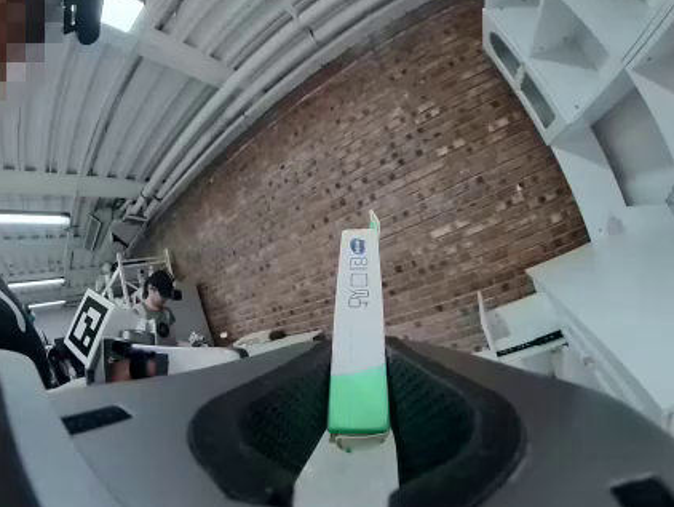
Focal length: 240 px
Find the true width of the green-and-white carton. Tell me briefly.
The true width of the green-and-white carton is 2.3 centimetres.
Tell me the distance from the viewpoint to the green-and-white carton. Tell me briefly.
The depth of the green-and-white carton is 10.7 centimetres.
